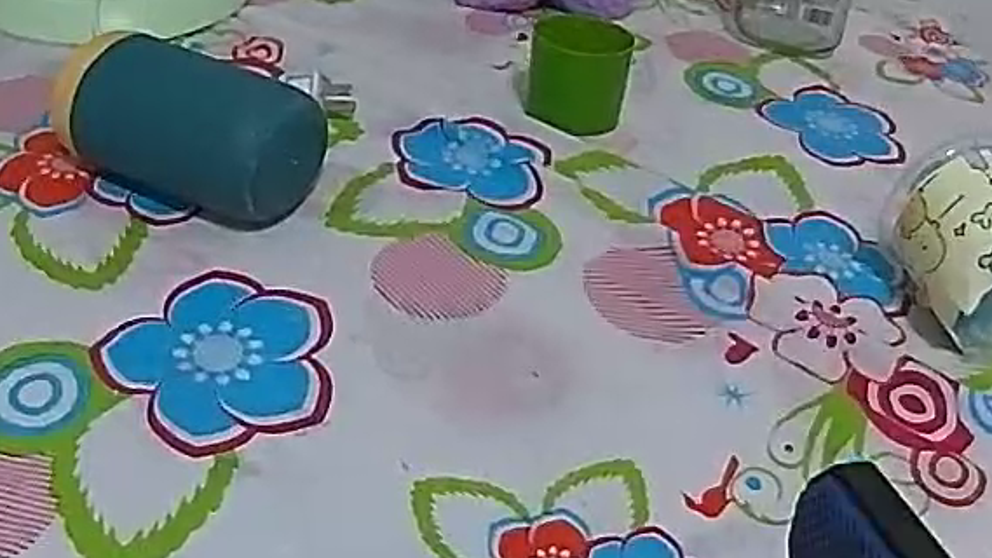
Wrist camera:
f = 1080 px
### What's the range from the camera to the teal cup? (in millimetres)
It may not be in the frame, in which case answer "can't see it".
438 mm

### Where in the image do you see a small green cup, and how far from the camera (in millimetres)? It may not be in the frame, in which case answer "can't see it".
(577, 74), 520 mm

